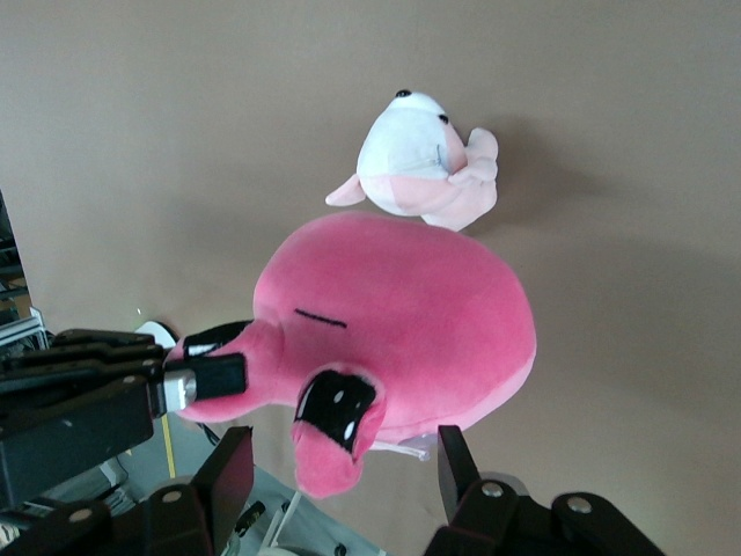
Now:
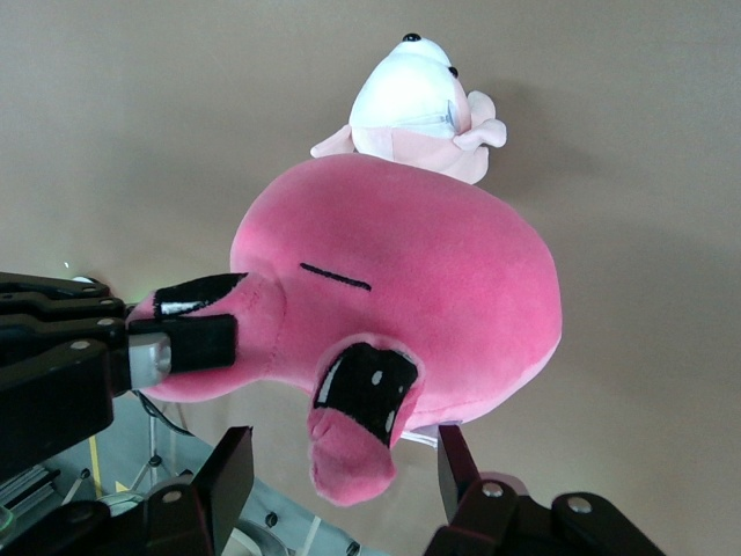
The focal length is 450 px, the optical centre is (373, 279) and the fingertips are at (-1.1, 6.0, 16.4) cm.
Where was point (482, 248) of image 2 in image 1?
[441, 286]
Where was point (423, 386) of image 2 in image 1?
[386, 403]
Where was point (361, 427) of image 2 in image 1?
[323, 434]
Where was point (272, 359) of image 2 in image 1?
[275, 386]
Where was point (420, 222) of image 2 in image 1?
[388, 269]
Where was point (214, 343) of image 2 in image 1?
[229, 375]
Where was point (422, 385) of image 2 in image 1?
[383, 402]
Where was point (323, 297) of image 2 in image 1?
[311, 335]
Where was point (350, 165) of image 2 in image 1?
[336, 224]
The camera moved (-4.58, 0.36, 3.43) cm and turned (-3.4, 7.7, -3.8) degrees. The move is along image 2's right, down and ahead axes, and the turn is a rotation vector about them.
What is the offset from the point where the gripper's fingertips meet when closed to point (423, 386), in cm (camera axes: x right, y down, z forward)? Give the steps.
Match in image 1: (386, 403)
Lens distortion: small
With the camera's turn undone = (386, 403) rotated by (3.4, -7.7, 3.8) degrees = (318, 374)
Parallax in x = 318 − 423 = -105 px
Pixels from centre = 318 − 373 = -55 px
Depth = (focal length × move right − pixels from centre × move ahead) / parallax = (450 × (-4.58) − (-55) × 3.43) / (-105) = (-2061 − (-188.65)) / (-105) = -1872.35 / (-105) = 17.8 cm
Right of the camera = (x − centre x) × depth / focal length = (423 − 373) × 17.8 / 450 = 2.0 cm
Down from the camera = (y − centre y) × depth / focal length = (386 − 279) × 17.8 / 450 = 4.2 cm
Offset = (right, down, depth) − fingertips = (2.0, 4.2, 17.8) − (-1.1, 6.0, 16.4) = (3.1, -1.8, 1.4) cm
Would closing now pinch that exact spot? no
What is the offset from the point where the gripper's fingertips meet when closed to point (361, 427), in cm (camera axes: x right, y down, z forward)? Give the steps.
Match in image 1: (323, 434)
Lens distortion: small
With the camera's turn undone = (323, 434) rotated by (3.4, -7.7, 3.8) degrees = (253, 403)
Parallax in x = 253 − 361 = -108 px
Pixels from centre = 253 − 373 = -120 px
Depth = (focal length × move right − pixels from centre × move ahead) / parallax = (450 × (-4.58) − (-120) × 3.43) / (-108) = (-2061 − (-411.6)) / (-108) = -1649.4 / (-108) = 15.3 cm
Right of the camera = (x − centre x) × depth / focal length = (361 − 373) × 15.3 / 450 = -0.4 cm
Down from the camera = (y − centre y) × depth / focal length = (427 − 279) × 15.3 / 450 = 5.0 cm
Offset = (right, down, depth) − fingertips = (-0.4, 5.0, 15.3) − (-1.1, 6.0, 16.4) = (0.7, -1.0, -1.1) cm
Would closing now pinch that exact spot? maybe
